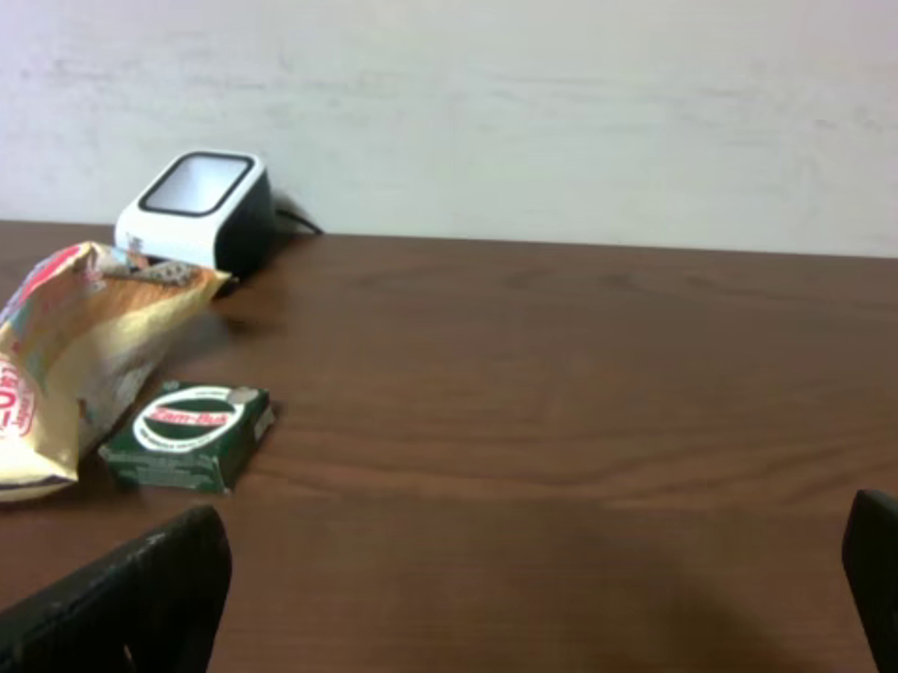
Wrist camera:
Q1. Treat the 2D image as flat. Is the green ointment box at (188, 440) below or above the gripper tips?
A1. In the 2D image, the green ointment box at (188, 440) is above the gripper tips.

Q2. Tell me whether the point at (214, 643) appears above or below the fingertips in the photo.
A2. The point at (214, 643) appears below the fingertips in the photo.

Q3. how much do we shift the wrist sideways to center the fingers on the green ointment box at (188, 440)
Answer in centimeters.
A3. It comes to 17.6cm left.

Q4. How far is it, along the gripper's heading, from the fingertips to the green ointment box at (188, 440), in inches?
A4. Still 7.5in.

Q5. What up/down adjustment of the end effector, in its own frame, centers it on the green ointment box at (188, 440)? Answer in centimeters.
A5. Go 11.0cm down.

